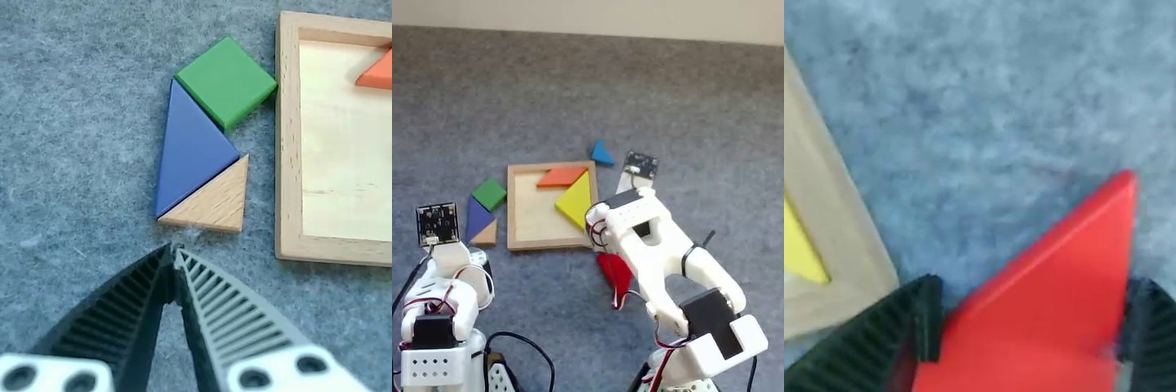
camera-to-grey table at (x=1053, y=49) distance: 11cm
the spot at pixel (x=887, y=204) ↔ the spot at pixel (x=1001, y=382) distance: 5cm
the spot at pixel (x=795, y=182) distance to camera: 12cm
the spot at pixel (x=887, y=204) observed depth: 13cm
